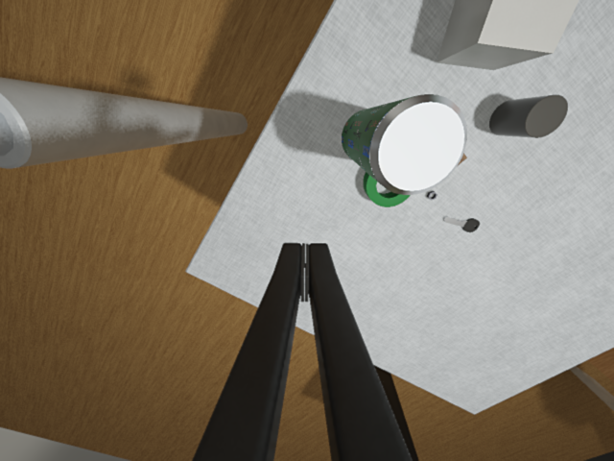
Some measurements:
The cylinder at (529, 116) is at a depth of nineteen centimetres.
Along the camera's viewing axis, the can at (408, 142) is twelve centimetres out.
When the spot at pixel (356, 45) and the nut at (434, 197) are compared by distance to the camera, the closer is the spot at pixel (356, 45).
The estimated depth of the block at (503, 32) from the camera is fifteen centimetres.
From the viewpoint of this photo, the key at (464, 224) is twenty-eight centimetres away.
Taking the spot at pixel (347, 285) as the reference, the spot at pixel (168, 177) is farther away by seventy-nine centimetres.
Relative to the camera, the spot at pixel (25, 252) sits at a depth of one hundred thirty-four centimetres.
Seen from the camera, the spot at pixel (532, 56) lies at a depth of seventeen centimetres.
